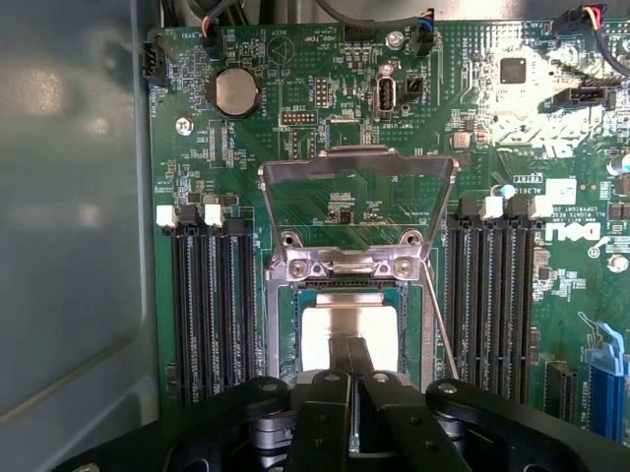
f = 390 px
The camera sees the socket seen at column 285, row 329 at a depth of eighteen centimetres.
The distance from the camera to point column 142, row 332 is seventeen centimetres.
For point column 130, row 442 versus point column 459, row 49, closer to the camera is point column 130, row 442.
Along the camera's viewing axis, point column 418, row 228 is seventeen centimetres out.
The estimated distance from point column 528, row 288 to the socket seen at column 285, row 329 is eleven centimetres.
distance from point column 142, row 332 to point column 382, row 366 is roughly eleven centimetres
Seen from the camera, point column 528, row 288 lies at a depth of seventeen centimetres.
